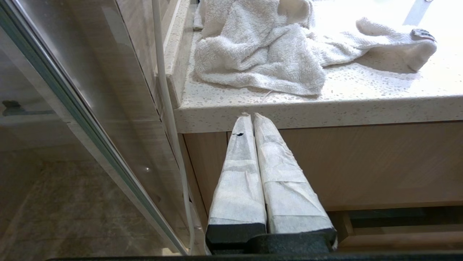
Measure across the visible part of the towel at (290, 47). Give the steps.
Actual size ≈ 26.0 cm
Opposite edges: (196, 47), (436, 47)
Size in pixels = 436 − 196 = 240 px
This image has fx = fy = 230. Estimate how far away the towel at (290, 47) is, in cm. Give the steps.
Depth = focal length × actual size / size in pixels = 230 × 26.0 / 240 = 24.9 cm
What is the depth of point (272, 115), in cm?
25.8
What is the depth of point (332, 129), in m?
0.322
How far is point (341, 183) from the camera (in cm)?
44.5
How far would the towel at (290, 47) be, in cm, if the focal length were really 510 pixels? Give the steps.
Depth = focal length × actual size / size in pixels = 510 × 26.0 / 240 = 55.2 cm
